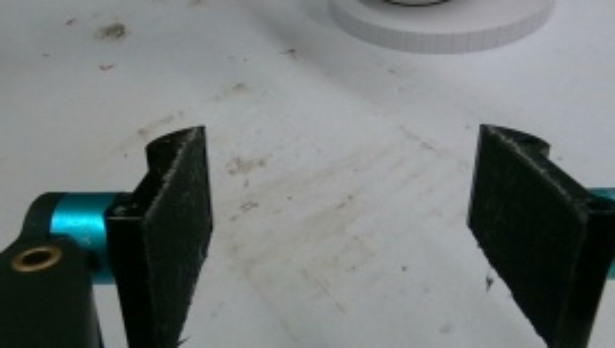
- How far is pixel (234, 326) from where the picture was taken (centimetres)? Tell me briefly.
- Maybe 19.9 centimetres.
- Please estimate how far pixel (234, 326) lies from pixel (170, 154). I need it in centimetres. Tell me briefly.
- Close to 12.1 centimetres.
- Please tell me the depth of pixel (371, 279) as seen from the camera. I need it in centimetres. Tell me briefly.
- I'd say 20.8 centimetres.
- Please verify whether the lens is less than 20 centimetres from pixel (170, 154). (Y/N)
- Y.
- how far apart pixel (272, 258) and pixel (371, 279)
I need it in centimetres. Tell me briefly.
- The distance is about 4.6 centimetres.
